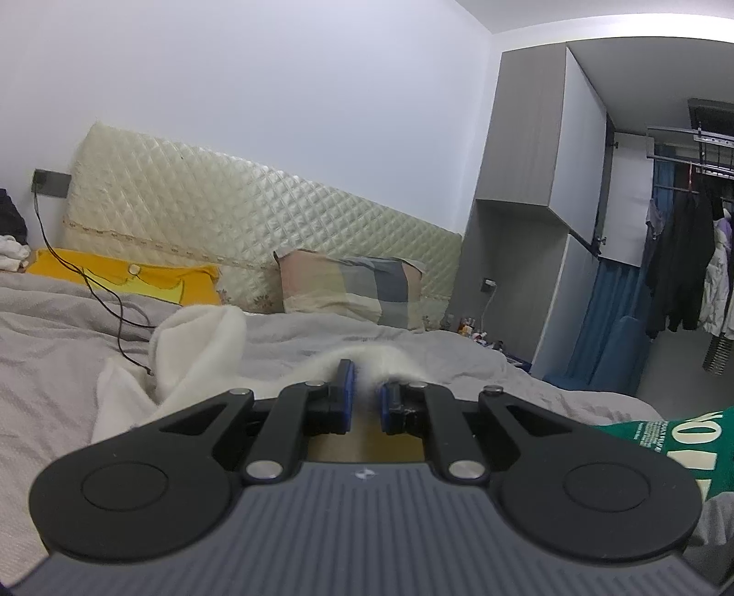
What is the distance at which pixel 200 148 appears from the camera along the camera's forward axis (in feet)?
3.316

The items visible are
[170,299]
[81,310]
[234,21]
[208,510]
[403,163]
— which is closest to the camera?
[208,510]

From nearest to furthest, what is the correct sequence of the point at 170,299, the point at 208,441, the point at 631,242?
the point at 208,441
the point at 170,299
the point at 631,242

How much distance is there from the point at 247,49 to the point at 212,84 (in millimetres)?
210

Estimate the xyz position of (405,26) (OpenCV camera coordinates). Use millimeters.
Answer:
(213, -1365, 1369)

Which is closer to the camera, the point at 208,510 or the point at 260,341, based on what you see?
the point at 208,510

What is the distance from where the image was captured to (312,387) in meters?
0.102

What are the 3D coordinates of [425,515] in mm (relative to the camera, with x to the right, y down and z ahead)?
(10, 38, 47)

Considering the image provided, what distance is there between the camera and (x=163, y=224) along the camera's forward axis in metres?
0.990

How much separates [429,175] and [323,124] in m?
0.624

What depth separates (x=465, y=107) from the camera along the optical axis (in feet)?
5.578

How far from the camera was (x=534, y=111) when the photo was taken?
1482 mm

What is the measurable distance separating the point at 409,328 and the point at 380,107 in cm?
100.9

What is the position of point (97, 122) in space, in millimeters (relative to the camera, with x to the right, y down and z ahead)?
(-914, -573, 788)

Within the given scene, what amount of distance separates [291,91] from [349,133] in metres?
0.313

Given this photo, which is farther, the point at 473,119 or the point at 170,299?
the point at 473,119

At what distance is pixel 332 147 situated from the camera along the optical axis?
1331 mm

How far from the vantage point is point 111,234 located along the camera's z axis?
2.924ft

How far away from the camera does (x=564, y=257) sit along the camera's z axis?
64.03 inches

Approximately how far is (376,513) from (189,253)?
1.186 metres

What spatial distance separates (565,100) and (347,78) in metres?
1.135

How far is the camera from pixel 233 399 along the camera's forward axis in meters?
0.090

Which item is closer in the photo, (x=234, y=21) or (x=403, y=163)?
(x=234, y=21)
